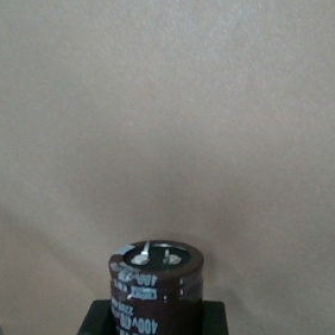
[request] Identify the one closer to the camera: the electrolytic capacitor at [155, 319] or the point at [137, 167].
[reply] the electrolytic capacitor at [155, 319]
[request] By how much does the camera's distance to the point at [30, 19] exceed its distance to the point at [132, 255]?
[reply] around 1.4 inches
[request] Camera-to-point at [221, 195] range?
[reply] around 7.0 inches
[request] In terms of depth, which comes first from the camera: the point at [317, 120] or the point at [123, 324]?
[reply] the point at [123, 324]
[request] I want to know how far the point at [123, 324] is from the electrolytic capacitor at [155, 319].
[reply] around 0.4 inches
